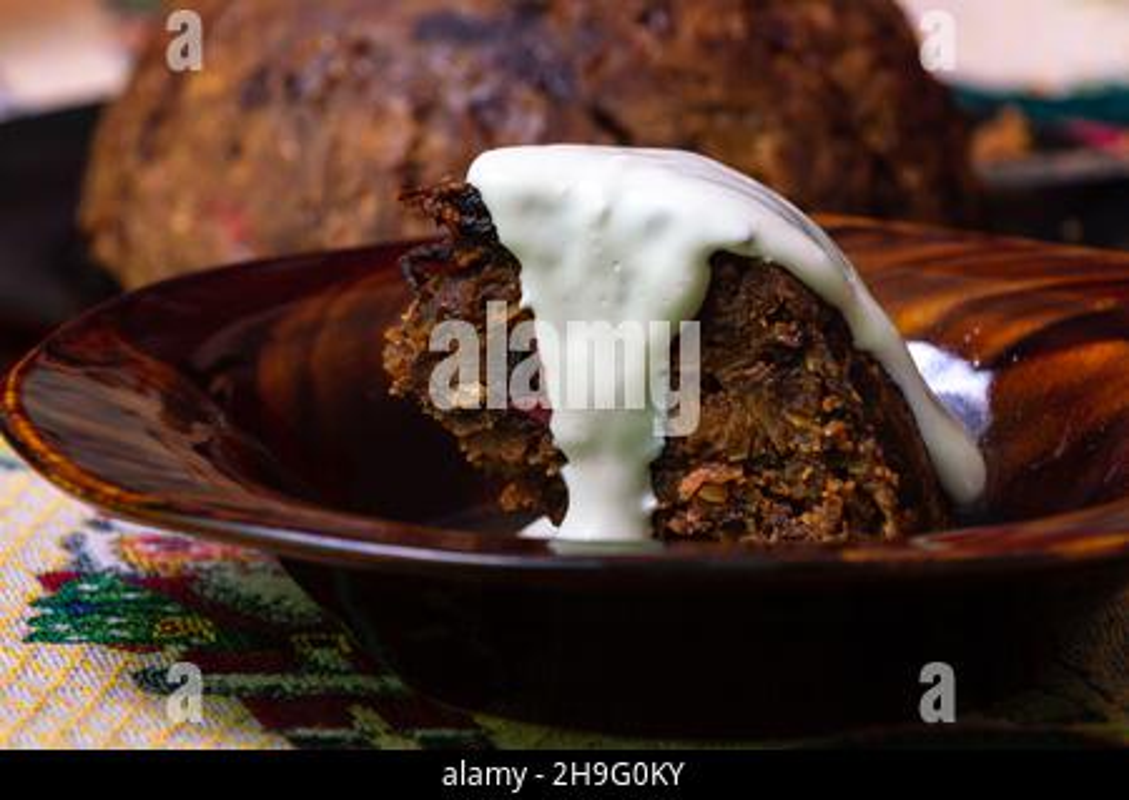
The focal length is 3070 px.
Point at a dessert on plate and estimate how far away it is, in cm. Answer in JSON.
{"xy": [751, 352], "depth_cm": 43.2}
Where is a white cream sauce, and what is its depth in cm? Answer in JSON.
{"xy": [663, 277], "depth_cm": 42.9}
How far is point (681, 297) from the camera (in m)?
0.429
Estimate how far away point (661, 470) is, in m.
0.444
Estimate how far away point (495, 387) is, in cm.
45.1
